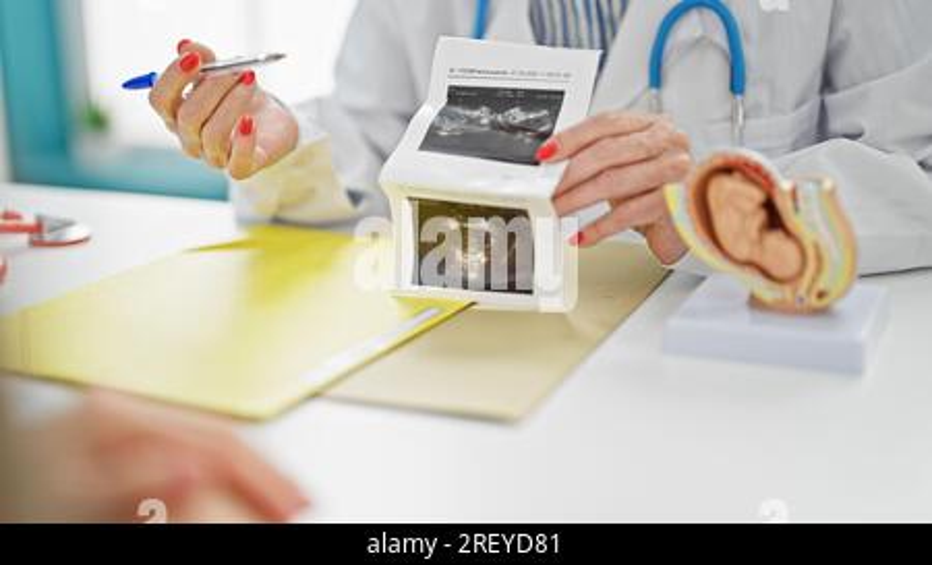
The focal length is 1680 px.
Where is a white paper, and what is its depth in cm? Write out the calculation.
Location: (489, 164)
Edge pixels: (469, 299), (510, 44)
Size in pixels = √((510 − 469)² + (299 − 44)²) = 258 px
True size ≈ 17.9 cm
Distance = focal length × true size ÷ size in pixels = 1680 × 17.9 ÷ 258 = 116.6 cm
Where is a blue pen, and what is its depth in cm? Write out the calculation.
Location: (208, 69)
Edge pixels: (123, 85), (284, 56)
Size in pixels = √((284 − 123)² + (85 − 56)²) = 164 px
True size ≈ 12.5 cm
Distance = focal length × true size ÷ size in pixels = 1680 × 12.5 ÷ 164 = 128.0 cm
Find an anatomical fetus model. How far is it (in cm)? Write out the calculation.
Location: (767, 230)
Edge pixels: (672, 185), (850, 284)
Size in pixels = √((850 − 672)² + (284 − 185)²) = 204 px
True size ≈ 13.0 cm
Distance = focal length × true size ÷ size in pixels = 1680 × 13.0 ÷ 204 = 107.1 cm
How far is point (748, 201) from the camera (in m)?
1.069
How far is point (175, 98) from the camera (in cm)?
130.8
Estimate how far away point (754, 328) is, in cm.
107.4
